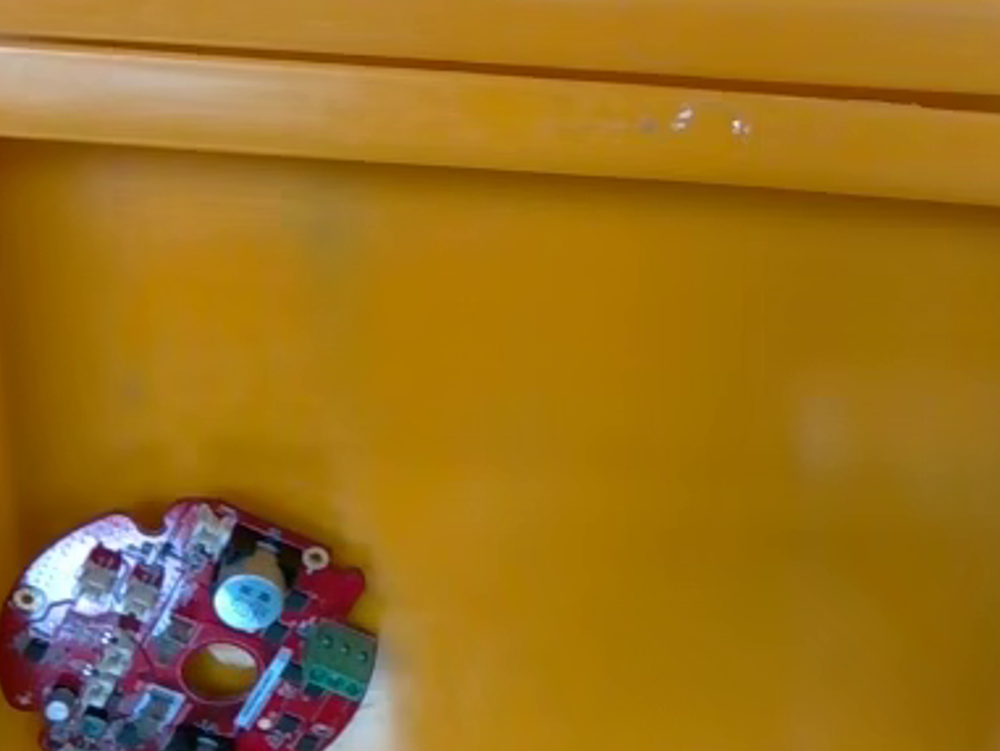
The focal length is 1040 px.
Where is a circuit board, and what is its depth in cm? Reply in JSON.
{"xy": [182, 663], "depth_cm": 25.9}
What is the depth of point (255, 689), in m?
0.266
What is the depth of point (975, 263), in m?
0.241
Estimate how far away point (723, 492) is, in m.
0.259
